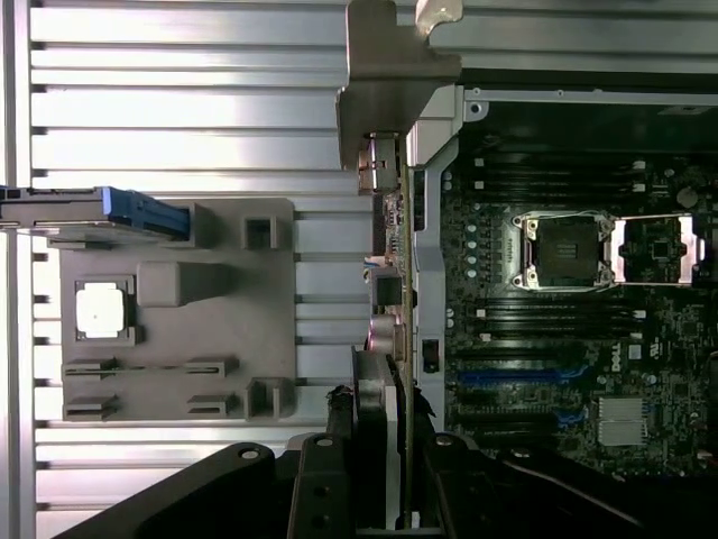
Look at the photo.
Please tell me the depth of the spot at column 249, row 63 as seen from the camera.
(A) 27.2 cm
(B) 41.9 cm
(B)
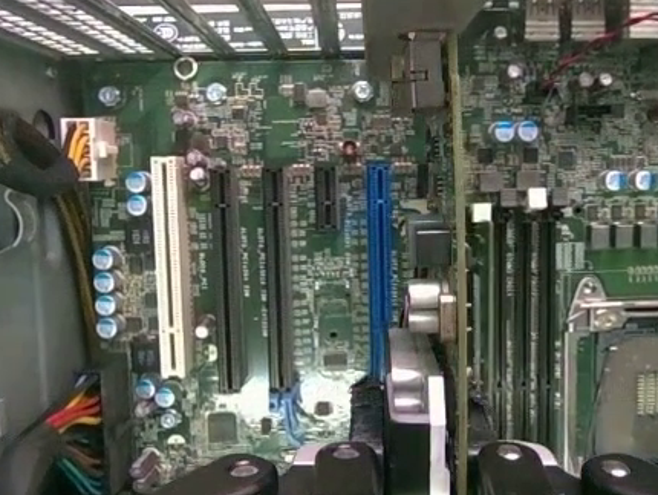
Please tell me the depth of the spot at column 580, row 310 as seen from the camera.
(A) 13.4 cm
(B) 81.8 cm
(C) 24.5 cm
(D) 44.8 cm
(C)
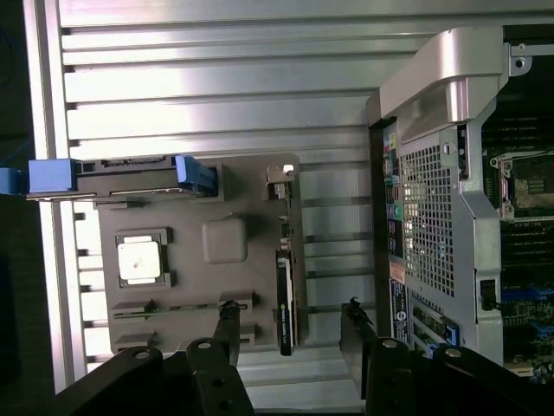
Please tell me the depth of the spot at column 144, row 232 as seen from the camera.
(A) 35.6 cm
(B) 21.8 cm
(A)
